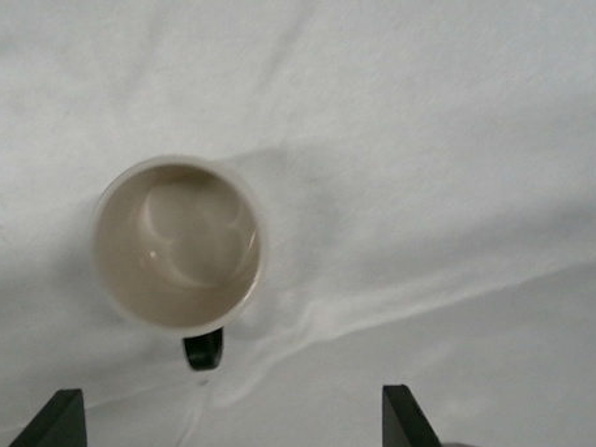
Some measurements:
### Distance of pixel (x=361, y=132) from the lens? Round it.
35 cm.

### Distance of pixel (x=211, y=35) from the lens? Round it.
33 cm.

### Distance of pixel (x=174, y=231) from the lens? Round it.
34 cm.

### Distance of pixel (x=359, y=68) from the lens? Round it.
34 cm.

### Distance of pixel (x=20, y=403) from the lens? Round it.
36 cm.

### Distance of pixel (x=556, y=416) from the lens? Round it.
38 cm.

